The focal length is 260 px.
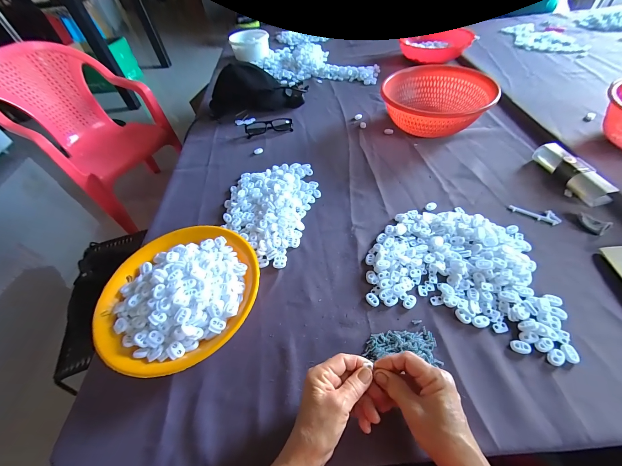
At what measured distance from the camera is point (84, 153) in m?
1.18

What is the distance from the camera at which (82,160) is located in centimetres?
116.5

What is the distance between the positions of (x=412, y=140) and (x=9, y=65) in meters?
1.53

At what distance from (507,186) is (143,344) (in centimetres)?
70.3

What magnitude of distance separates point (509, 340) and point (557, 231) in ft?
0.82

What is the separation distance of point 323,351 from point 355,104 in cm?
73.7

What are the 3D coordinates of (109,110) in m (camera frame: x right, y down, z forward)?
(-1.709, -1.044, 2.221)

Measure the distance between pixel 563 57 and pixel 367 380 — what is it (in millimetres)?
1266

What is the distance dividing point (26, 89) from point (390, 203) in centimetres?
153.7

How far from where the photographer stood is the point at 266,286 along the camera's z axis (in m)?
0.43

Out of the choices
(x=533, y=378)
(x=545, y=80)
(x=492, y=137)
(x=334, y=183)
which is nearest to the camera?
(x=533, y=378)

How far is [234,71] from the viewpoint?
0.77 metres

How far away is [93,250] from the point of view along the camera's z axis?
2.471ft

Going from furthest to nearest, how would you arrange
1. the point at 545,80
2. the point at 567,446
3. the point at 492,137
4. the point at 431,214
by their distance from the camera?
1. the point at 545,80
2. the point at 492,137
3. the point at 431,214
4. the point at 567,446

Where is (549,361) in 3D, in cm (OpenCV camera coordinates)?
(30.5, 16.4, 33.3)

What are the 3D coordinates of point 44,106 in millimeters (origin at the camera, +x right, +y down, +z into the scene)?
(-1163, -552, 1140)

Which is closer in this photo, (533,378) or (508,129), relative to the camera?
(533,378)

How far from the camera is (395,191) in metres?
0.55

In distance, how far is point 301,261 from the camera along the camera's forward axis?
46.3 centimetres

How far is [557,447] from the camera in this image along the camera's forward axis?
11.31 inches

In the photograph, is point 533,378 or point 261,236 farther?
point 261,236

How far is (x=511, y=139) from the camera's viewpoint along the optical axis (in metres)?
0.64

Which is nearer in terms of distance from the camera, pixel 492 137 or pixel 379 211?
pixel 379 211
